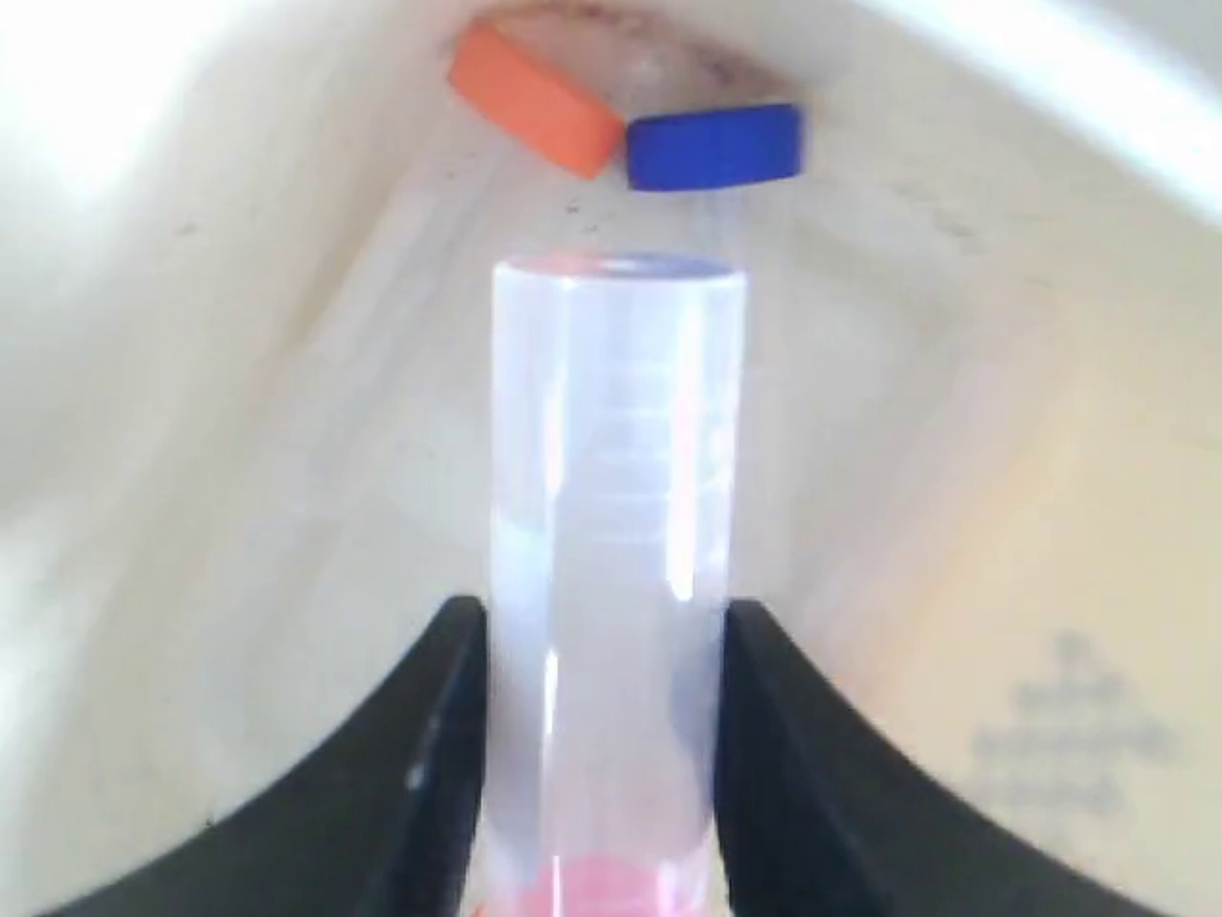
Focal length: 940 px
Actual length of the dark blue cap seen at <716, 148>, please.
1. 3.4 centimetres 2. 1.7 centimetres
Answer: 1
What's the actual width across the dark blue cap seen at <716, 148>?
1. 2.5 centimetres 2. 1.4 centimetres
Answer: 2
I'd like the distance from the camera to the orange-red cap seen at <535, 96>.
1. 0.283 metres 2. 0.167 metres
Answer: 2
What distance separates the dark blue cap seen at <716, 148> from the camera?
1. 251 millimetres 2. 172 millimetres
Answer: 2
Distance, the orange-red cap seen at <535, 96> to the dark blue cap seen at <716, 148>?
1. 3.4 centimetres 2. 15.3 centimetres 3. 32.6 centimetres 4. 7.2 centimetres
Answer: 1
